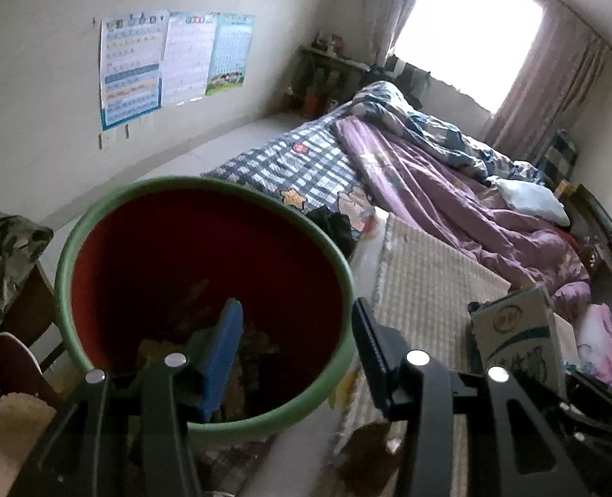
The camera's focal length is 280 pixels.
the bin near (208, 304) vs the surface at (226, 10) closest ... The bin near (208, 304)
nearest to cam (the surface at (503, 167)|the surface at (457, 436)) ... The surface at (457, 436)
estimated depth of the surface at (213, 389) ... 3.0 inches
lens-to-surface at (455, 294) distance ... 14.0 inches
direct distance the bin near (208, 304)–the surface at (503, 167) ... 79.7 inches
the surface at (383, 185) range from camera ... 45.0 inches
